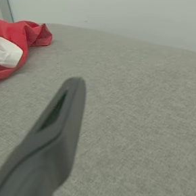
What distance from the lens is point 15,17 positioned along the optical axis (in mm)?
1064

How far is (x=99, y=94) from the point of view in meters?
0.377

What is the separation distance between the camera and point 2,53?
0.437m

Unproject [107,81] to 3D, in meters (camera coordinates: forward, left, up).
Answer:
(0.402, -0.013, 0.021)

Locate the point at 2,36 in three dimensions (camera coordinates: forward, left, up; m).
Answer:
(0.506, 0.140, 0.092)

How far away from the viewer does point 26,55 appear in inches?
19.22

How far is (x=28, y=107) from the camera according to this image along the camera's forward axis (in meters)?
0.373

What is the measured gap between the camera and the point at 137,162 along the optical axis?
0.909 ft

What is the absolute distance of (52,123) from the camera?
0.094m

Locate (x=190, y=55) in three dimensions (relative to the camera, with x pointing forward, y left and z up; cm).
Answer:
(46.6, -13.6, 6.2)

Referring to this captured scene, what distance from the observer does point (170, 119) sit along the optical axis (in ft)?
1.048

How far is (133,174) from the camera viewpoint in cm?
26.7

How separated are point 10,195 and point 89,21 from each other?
2.574 ft
